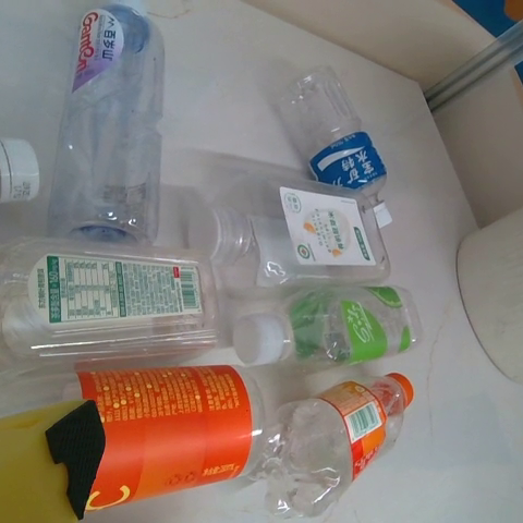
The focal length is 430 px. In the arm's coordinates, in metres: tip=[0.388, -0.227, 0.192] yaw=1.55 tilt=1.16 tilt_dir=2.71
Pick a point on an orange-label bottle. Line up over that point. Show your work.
Orange-label bottle: at (162, 435)
Where the gripper would land: (113, 465)
Offset right in the picture: about 0.017 m
Offset up in the picture: about 0.012 m
Picture right, in the arm's axes = (cos(yaw), sin(yaw)) = (cos(1.55), sin(1.55)) = (0.021, 1.000)
Picture up, in the arm's axes = (-sin(yaw), cos(yaw)) = (-1.000, 0.021)
Move = offset right * picture right + offset up * picture up = 0.017 * (0.021, 1.000) + 0.012 * (-1.000, 0.021) = (-0.012, 0.017) m
Goal = tip + move = (0.388, -0.227) + (-0.012, 0.017) = (0.376, -0.210) m
Length of the move = sqrt((-0.012)^2 + 0.017^2) = 0.021 m
Lined up before the move (within 0.02 m)? 0.021 >= 0.02, so no
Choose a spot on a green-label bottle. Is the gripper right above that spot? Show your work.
Green-label bottle: at (349, 326)
Where the gripper would land: (113, 465)
Offset right in the picture: about 0.139 m
Offset up in the picture: about 0.097 m
Picture right, in the arm's axes = (cos(yaw), sin(yaw)) = (cos(1.55), sin(1.55)) = (0.021, 1.000)
Picture up, in the arm's axes = (-sin(yaw), cos(yaw)) = (-1.000, 0.021)
Move = offset right * picture right + offset up * picture up = 0.139 * (0.021, 1.000) + 0.097 * (-1.000, 0.021) = (-0.094, 0.141) m
Goal = tip + move = (0.388, -0.227) + (-0.094, 0.141) = (0.294, -0.086) m
Length of the move = sqrt((-0.094)^2 + 0.141^2) = 0.169 m
Lined up (within 0.02 m)? 0.169 >= 0.02, so no
